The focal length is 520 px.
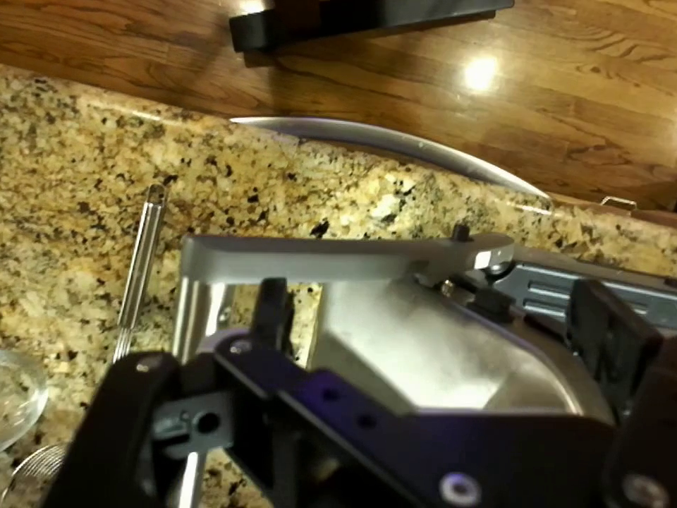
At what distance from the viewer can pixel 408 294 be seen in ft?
0.914

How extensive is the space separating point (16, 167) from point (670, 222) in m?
0.609

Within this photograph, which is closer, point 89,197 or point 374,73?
point 89,197

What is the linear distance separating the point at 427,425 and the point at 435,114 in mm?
1357

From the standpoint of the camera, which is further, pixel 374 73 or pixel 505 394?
pixel 374 73

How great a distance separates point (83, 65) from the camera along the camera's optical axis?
1.328 m

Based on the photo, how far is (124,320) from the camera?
48.3 centimetres

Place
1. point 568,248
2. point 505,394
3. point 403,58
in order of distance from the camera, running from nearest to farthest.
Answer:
point 505,394, point 568,248, point 403,58

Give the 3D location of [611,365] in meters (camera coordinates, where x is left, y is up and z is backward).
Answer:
(-0.072, -0.029, -0.137)

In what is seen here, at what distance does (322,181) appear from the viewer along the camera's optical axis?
1.544 feet

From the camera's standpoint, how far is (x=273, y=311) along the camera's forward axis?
0.134 meters

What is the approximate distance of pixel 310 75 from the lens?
4.392 feet

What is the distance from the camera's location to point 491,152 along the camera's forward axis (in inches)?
54.50

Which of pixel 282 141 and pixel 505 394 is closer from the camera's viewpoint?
pixel 505 394

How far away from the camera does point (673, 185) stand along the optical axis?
4.590ft

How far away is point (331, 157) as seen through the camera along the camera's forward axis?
468 millimetres

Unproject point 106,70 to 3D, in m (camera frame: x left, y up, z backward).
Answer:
(0.599, 0.473, -1.332)

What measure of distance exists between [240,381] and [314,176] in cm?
37.8

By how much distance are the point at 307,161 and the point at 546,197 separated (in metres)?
0.227

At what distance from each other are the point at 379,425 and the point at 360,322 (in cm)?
21.9

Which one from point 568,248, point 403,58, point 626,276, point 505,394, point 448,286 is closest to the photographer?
point 505,394

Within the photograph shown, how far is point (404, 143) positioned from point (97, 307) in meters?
0.345

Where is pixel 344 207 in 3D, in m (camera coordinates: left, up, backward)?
(-0.005, 0.043, -0.476)
